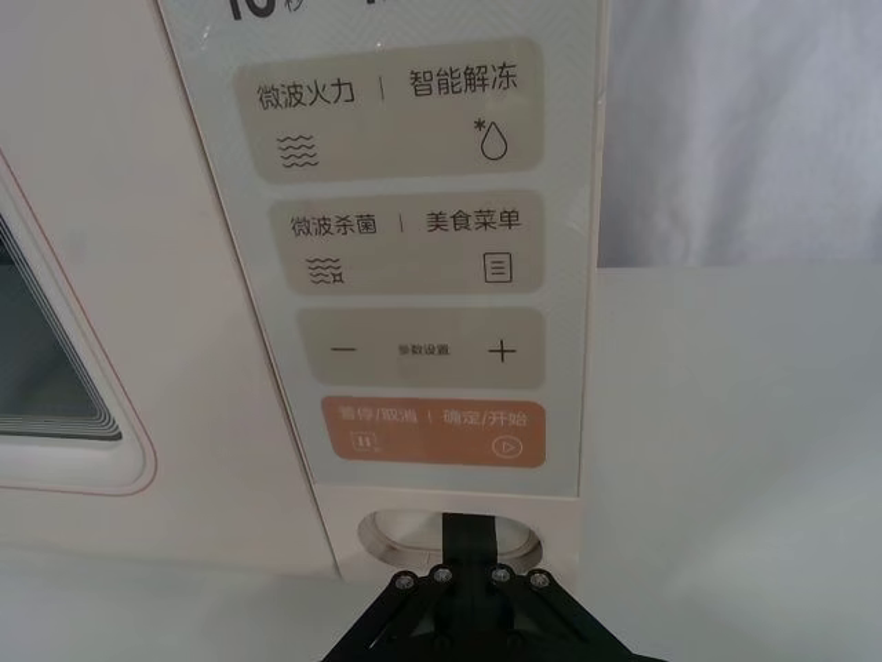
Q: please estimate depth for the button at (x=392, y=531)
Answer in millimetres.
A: Depth: 175 millimetres.
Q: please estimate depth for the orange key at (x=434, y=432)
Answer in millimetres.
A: Depth: 144 millimetres.
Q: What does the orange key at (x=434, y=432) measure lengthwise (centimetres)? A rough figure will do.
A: close to 6 centimetres
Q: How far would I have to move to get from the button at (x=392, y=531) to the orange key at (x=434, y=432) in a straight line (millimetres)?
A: I'd say 50 millimetres.
